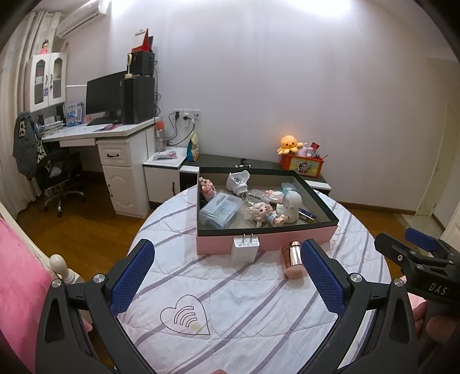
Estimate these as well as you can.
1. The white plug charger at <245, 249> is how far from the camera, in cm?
26.0 cm from the camera.
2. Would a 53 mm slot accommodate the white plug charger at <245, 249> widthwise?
Yes
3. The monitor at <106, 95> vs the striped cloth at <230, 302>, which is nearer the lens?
It's the striped cloth.
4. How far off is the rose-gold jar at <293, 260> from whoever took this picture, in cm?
25.0 cm.
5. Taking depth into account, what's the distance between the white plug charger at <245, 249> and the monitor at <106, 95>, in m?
About 1.691 m.
